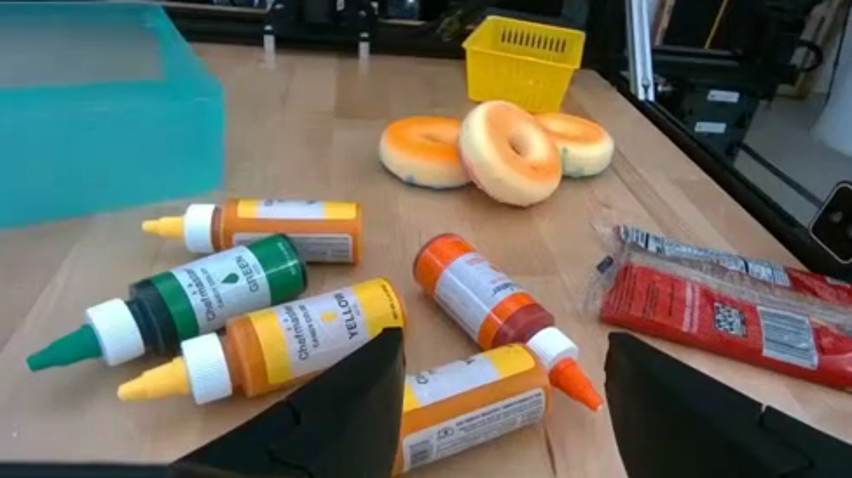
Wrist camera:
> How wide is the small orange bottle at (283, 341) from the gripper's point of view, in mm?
34 mm
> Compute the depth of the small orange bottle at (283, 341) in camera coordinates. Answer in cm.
24.2 cm
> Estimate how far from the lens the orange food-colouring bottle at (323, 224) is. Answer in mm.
320 mm
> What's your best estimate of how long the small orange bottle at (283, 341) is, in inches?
4.8 in
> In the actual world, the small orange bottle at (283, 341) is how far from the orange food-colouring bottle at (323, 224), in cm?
9.5 cm
